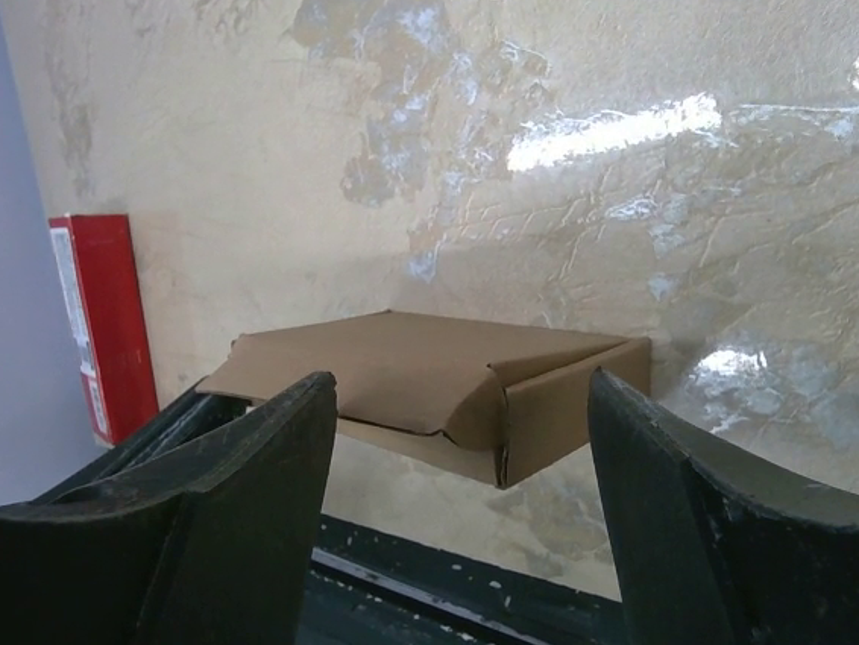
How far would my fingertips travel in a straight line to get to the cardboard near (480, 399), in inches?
0.3 in.
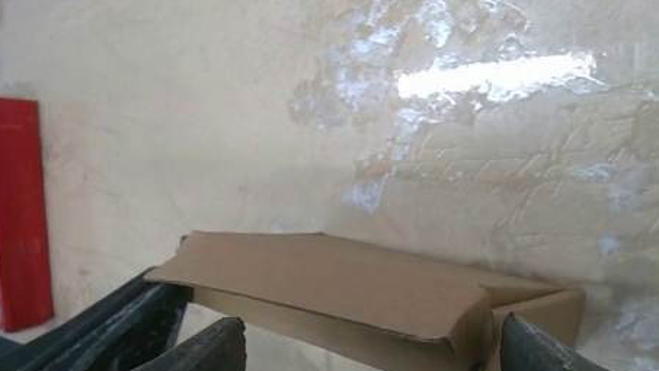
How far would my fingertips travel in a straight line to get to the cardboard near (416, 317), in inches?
0.6 in.
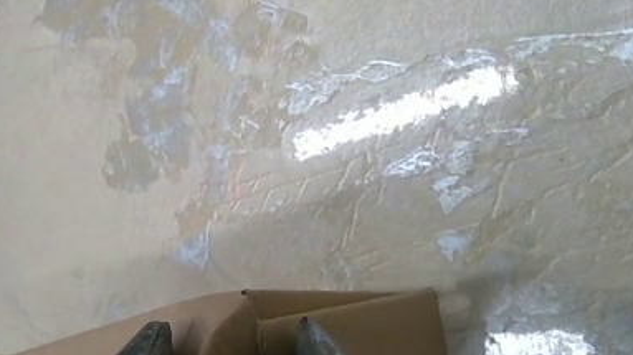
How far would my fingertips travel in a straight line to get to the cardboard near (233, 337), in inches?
0.3 in.
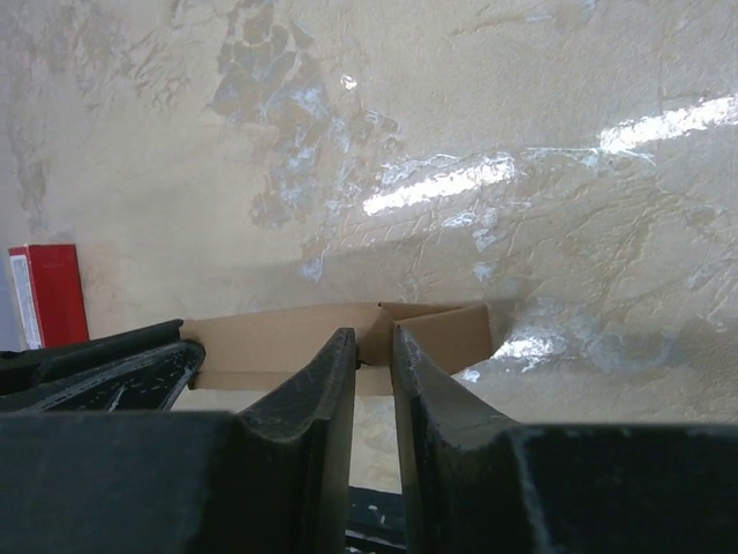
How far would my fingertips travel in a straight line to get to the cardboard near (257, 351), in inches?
2.7 in.
